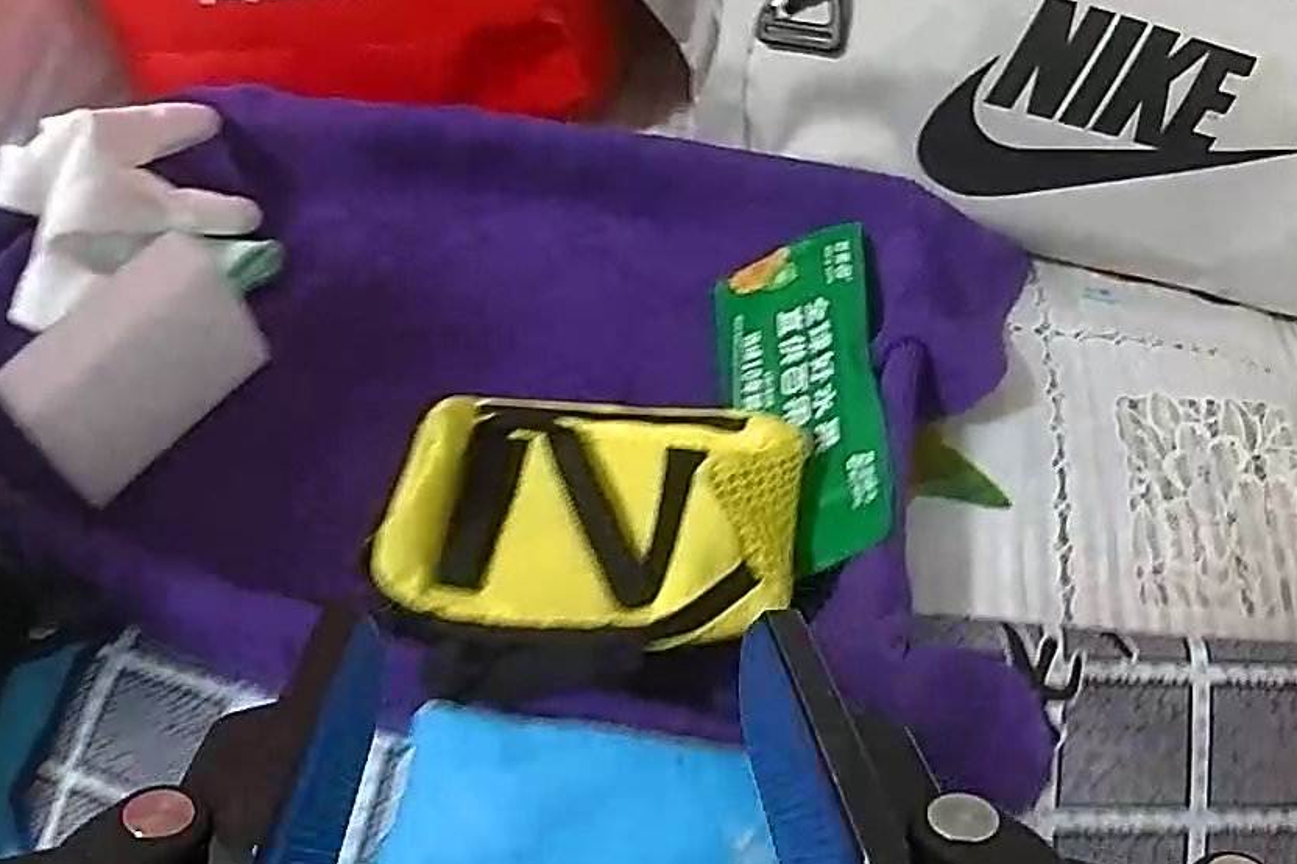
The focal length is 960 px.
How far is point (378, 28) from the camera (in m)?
0.363
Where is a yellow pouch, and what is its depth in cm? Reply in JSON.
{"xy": [649, 526], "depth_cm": 23.7}
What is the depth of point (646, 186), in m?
0.340
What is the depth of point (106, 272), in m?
0.327
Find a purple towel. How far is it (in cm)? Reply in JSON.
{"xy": [466, 251], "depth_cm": 35.1}
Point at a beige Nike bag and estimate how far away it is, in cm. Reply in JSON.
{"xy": [1160, 19], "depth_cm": 25.4}
